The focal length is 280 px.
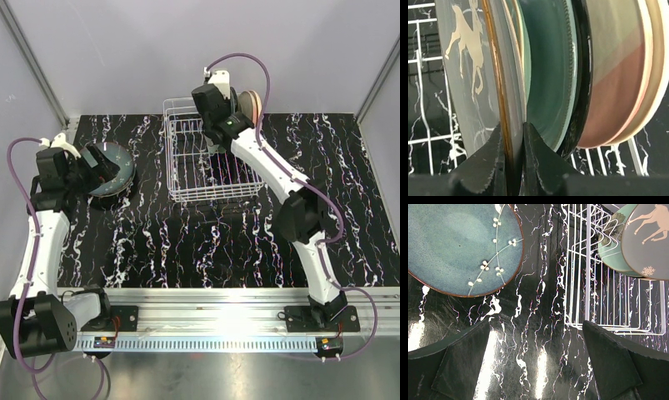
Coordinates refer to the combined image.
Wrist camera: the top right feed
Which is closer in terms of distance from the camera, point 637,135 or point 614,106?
point 614,106

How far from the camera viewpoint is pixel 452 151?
364 millimetres

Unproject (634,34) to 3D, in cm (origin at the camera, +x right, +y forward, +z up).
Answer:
(7.9, 23.4, 5.3)

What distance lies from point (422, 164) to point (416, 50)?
0.540 feet

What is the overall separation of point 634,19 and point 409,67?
1.005 feet

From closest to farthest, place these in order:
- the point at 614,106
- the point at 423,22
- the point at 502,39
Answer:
the point at 502,39, the point at 614,106, the point at 423,22

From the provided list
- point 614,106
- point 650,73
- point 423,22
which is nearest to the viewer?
point 650,73

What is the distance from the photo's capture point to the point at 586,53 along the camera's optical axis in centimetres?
18.9

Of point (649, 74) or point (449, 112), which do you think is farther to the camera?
point (449, 112)

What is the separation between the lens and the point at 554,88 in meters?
0.225

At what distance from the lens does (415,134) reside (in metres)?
0.362

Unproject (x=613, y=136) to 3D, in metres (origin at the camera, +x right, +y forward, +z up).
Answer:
(0.068, 0.261, -0.035)

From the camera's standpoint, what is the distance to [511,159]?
0.115 m

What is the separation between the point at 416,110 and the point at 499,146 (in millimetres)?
306

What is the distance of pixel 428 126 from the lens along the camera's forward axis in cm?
36.7

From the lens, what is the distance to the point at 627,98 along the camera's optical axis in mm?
247

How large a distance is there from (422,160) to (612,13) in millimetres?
290

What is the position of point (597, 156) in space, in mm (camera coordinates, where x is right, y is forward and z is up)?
(83, 394, -81)

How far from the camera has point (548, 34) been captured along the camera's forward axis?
0.766 ft

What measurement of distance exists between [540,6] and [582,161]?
0.231 meters

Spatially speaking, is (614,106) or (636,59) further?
(614,106)

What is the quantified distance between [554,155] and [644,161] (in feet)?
1.128

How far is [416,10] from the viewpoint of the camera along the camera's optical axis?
0.408 meters
